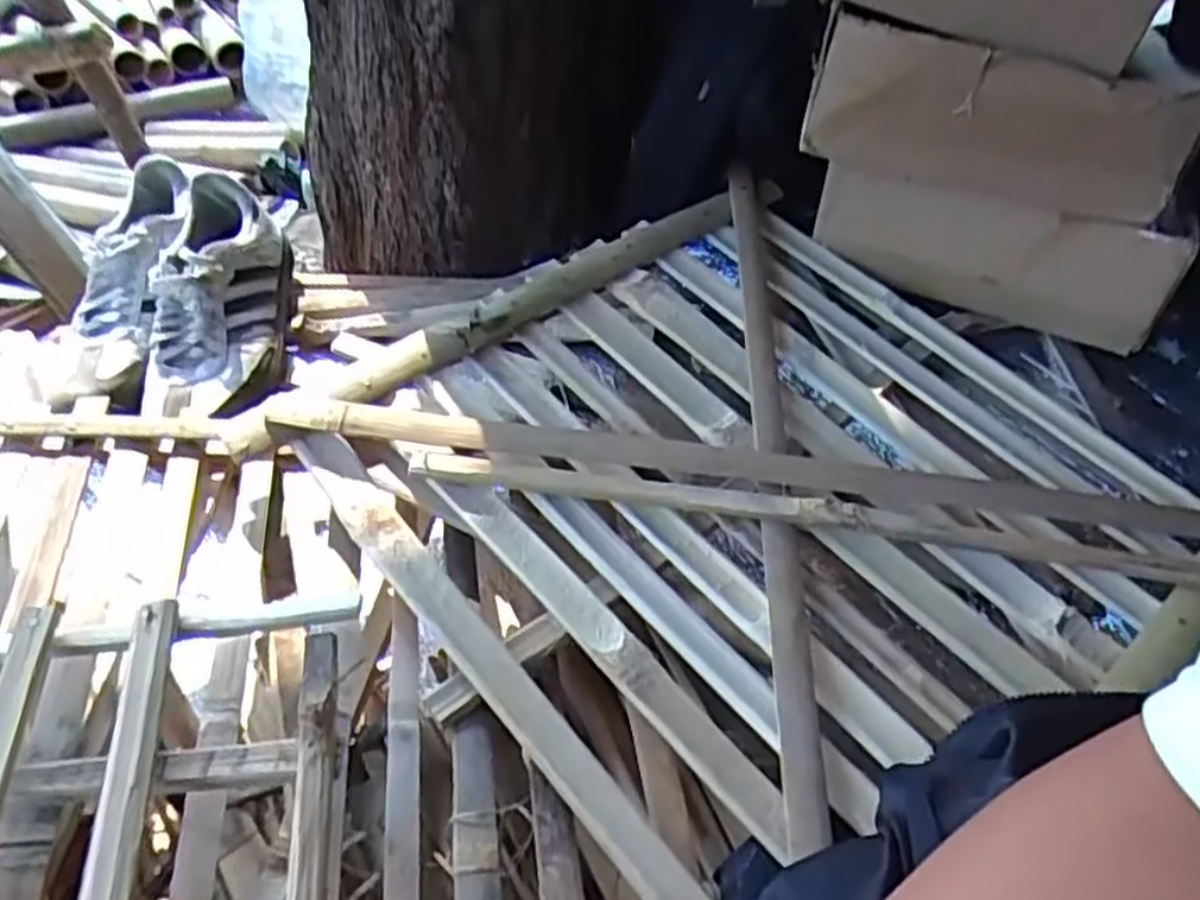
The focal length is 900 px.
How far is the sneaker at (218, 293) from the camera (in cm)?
75.9
